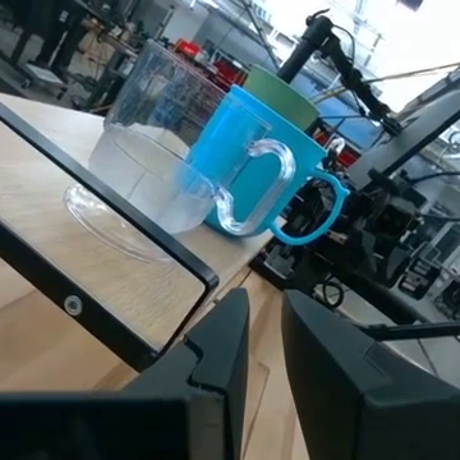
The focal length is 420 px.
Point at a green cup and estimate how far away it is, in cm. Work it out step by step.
Position in the image: (263, 84)
Edge pixels: (249, 74), (313, 120)
Size in pixels = sqrt((313 - 249)^2 + (120 - 74)^2) = 79 px
True size ≈ 7.7 cm
Distance = focal length * true size / size in pixels = 420 * 7.7 / 79 = 40.9 cm
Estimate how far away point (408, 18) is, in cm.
414.0
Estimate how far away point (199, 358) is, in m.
0.07
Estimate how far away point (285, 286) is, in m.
0.78
